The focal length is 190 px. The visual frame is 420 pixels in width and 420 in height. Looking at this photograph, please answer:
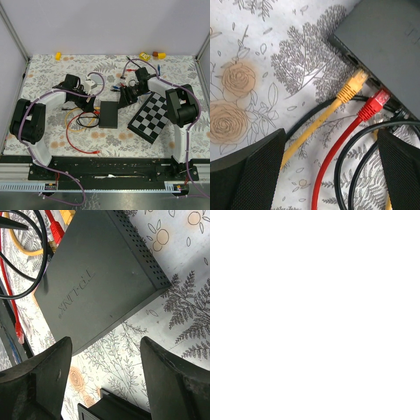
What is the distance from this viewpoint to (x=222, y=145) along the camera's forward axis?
17.6cm

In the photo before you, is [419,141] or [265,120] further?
[419,141]

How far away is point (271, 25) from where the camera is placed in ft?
0.539

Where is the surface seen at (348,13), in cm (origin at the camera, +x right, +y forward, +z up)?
(3.0, 16.9, 8.3)

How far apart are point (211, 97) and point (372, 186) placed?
0.182m

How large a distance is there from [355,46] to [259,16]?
8.4cm

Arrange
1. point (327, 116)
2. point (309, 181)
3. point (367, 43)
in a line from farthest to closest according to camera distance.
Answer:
point (309, 181) → point (327, 116) → point (367, 43)

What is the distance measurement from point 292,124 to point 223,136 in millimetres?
60

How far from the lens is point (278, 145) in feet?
0.440

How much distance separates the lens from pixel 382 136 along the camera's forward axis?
13.1 cm

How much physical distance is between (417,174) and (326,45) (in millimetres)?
132

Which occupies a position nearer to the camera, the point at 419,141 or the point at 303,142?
the point at 303,142

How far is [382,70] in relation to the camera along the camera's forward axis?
154mm

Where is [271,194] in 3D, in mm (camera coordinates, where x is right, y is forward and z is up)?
(-27, 117, -55)

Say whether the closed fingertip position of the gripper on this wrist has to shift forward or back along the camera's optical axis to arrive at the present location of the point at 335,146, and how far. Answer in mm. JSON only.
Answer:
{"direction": "forward", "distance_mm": 26}

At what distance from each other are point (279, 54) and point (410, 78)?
0.117 metres

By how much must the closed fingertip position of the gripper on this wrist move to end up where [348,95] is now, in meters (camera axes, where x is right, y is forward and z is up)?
(0.015, 0.014, 0.029)

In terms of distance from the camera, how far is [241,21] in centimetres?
16.1

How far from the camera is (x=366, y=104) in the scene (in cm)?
16.8

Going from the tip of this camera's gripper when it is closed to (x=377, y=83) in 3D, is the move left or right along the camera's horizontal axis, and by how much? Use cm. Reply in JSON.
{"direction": "right", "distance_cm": 4.4}

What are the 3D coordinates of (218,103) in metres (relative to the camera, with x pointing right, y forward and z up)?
(-0.082, 0.170, 0.002)

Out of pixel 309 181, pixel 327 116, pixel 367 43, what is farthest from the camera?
pixel 309 181

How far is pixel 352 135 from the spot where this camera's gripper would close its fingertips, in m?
0.048

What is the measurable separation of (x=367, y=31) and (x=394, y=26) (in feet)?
0.080

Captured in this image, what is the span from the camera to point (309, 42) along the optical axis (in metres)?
0.170

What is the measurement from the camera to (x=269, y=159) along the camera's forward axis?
0.374 feet
